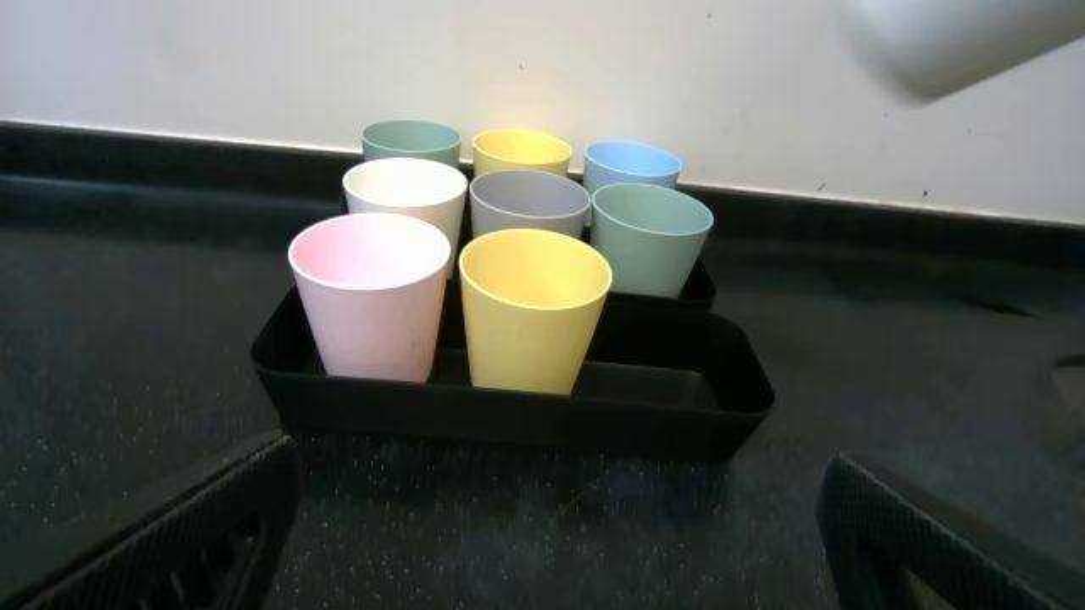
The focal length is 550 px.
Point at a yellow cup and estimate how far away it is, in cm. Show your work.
Position in the image: (533, 271)
Opposite edges: (525, 390), (538, 231)
Size in the image = √((538 − 525)² + (390 − 231)²) = 160 px
Actual size ≈ 8.5 cm
Distance from the camera = focal length × actual size / size in the image = 550 × 8.5 / 160 = 29.2 cm
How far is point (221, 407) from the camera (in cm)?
29.0
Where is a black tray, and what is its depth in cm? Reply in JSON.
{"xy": [668, 414], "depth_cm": 26.4}
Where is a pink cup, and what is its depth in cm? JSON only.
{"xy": [367, 256], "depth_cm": 29.7}
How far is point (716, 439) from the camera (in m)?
0.276
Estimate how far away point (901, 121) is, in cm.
46.2
